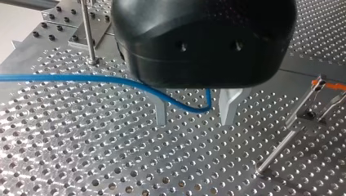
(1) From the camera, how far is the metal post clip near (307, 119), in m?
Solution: 0.231 m
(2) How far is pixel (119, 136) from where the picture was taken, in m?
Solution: 0.335 m
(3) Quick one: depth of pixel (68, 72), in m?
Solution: 0.399 m
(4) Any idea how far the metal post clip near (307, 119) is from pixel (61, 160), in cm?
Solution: 27.7 cm
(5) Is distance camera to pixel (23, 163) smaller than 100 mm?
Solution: Nope
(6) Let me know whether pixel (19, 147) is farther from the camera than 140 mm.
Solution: Yep
